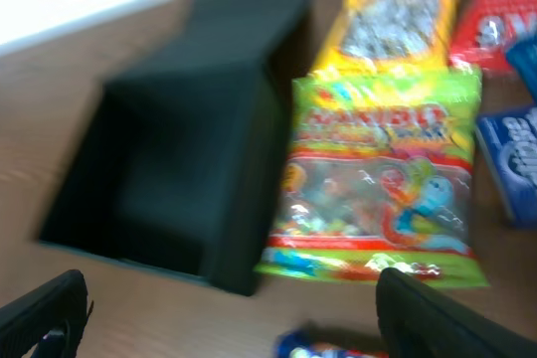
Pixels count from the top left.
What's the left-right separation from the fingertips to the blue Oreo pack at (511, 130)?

Roughly 18.5 centimetres to the right for the blue Oreo pack at (511, 130).

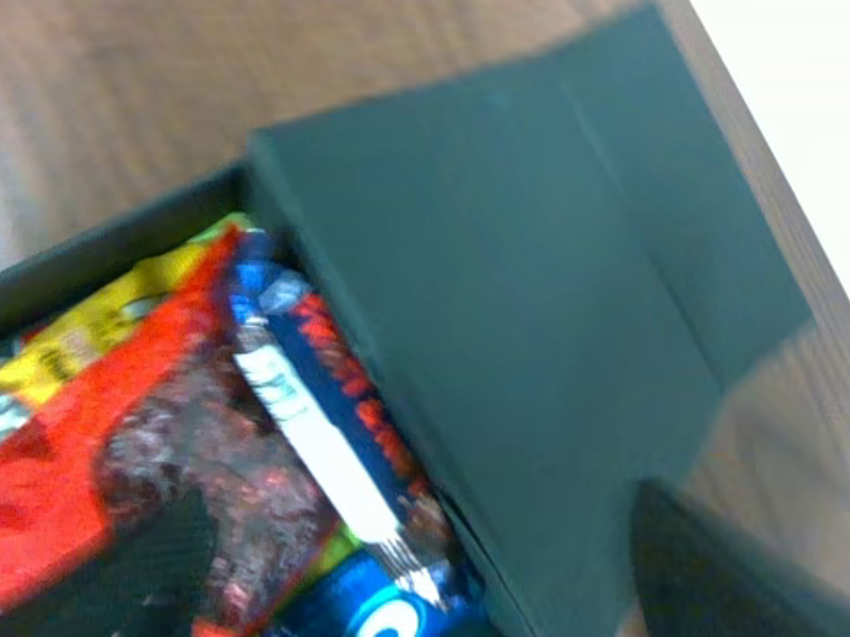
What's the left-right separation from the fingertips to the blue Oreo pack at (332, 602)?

Roughly 2.5 centimetres to the left for the blue Oreo pack at (332, 602).

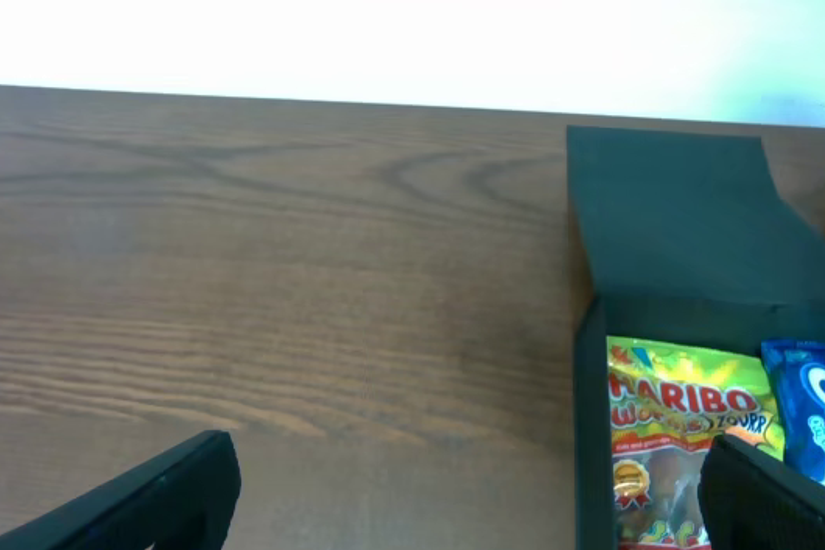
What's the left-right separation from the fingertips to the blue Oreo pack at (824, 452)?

Roughly 23.1 centimetres to the right for the blue Oreo pack at (824, 452).

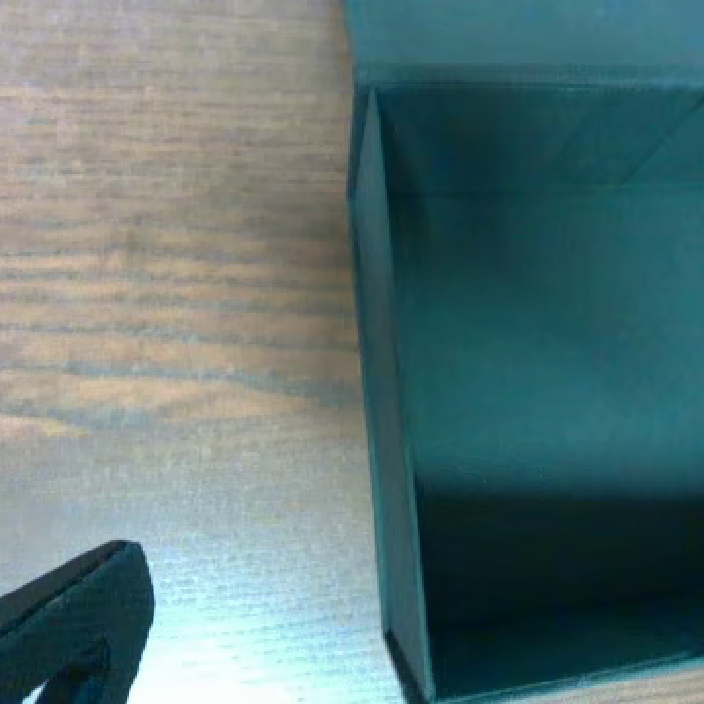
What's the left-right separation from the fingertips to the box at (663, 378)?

Roughly 9.9 centimetres to the right for the box at (663, 378).

